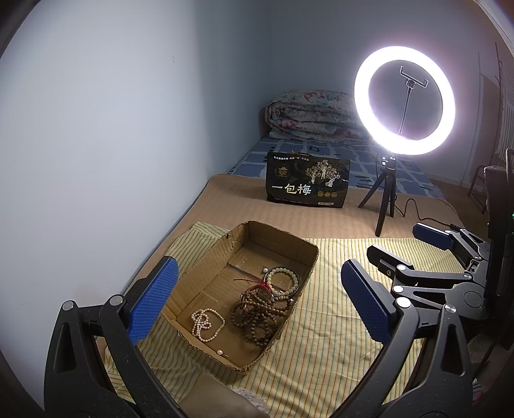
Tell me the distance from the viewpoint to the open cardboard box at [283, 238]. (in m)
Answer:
It's roughly 0.384 m from the lens.
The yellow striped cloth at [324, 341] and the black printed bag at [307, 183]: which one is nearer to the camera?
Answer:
I'd say the yellow striped cloth.
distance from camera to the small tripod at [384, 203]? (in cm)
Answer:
The depth is 43.0 cm.
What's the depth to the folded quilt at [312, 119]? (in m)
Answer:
I'd say 1.085 m.
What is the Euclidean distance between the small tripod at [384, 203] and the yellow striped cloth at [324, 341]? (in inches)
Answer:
Approximately 14.2 in.
